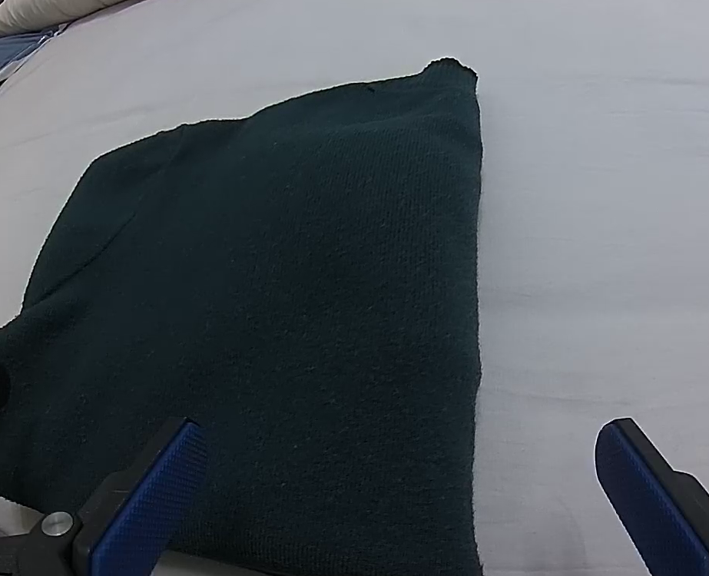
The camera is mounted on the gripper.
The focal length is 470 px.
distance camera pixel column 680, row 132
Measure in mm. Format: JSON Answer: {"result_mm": 247}
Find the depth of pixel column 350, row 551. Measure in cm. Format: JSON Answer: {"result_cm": 13.3}
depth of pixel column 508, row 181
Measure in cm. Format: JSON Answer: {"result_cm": 24.8}
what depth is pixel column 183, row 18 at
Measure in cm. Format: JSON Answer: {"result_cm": 55.2}
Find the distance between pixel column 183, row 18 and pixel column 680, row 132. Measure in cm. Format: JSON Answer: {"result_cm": 60.9}
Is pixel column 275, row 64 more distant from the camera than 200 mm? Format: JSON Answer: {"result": true}
